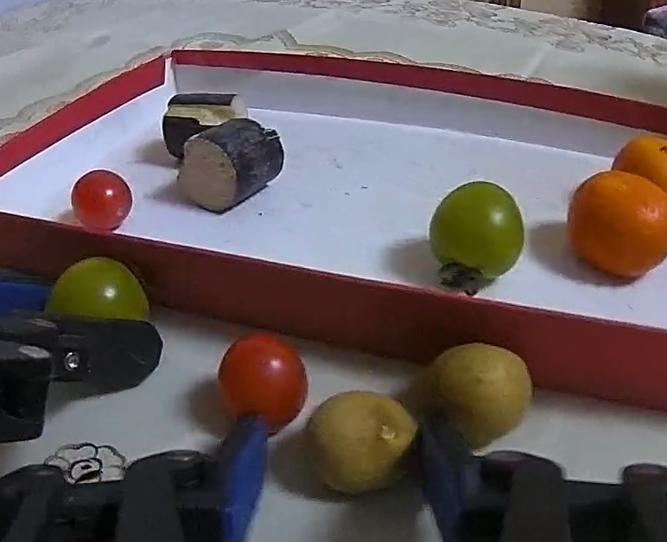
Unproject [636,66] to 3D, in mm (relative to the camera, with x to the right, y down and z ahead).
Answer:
(254, -172, 480)

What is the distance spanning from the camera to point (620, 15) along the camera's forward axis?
1.106 m

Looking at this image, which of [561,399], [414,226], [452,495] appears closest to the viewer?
[452,495]

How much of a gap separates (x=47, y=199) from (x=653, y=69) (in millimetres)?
466

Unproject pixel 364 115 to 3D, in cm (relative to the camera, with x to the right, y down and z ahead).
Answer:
(1.7, -8.7, 35.2)

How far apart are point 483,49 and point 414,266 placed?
1.039ft

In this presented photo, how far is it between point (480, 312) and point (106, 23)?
0.572m

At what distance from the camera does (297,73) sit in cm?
35.4

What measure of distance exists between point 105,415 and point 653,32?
1.170 m

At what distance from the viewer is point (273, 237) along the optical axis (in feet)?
0.848

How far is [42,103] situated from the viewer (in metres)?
0.411

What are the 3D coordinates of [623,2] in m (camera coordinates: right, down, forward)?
(0.564, -0.526, 1.092)

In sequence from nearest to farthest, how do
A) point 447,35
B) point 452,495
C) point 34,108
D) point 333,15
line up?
1. point 452,495
2. point 34,108
3. point 447,35
4. point 333,15

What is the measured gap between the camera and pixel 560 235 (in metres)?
0.255

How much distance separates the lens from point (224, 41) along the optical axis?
0.517m

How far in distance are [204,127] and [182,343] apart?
12.9cm

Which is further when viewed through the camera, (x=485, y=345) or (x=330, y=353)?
(x=330, y=353)

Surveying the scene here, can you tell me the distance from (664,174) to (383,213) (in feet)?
0.402

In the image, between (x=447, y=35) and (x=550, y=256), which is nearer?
(x=550, y=256)

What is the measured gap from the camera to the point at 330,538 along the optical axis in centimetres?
14.7

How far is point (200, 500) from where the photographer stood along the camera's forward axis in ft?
0.307

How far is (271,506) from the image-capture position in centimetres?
15.5

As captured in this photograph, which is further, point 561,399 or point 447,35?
point 447,35
